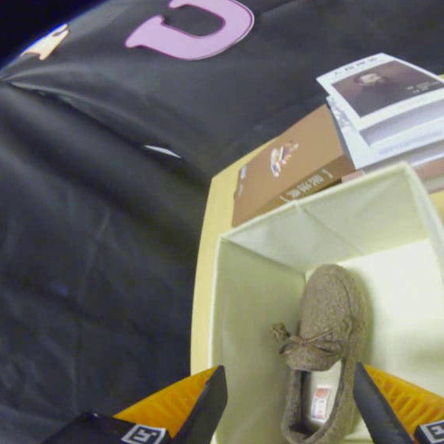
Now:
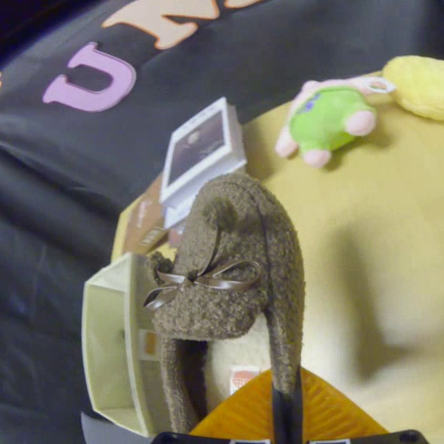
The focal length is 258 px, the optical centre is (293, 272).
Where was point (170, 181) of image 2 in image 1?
[359, 113]
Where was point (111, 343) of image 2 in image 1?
[252, 344]
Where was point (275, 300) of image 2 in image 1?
moved
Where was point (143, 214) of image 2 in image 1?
[281, 161]
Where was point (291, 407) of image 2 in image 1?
on the gripper
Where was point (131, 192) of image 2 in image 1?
[226, 157]
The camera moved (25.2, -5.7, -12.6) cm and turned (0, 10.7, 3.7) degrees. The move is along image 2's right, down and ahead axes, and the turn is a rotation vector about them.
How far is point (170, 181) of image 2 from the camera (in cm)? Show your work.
In image 1: (359, 113)
Lens distortion: too large to triangulate
Estimated depth ≈ 40.9 cm
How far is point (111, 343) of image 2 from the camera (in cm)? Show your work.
In image 1: (252, 344)
Lens distortion: too large to triangulate
Estimated depth ≈ 36.6 cm
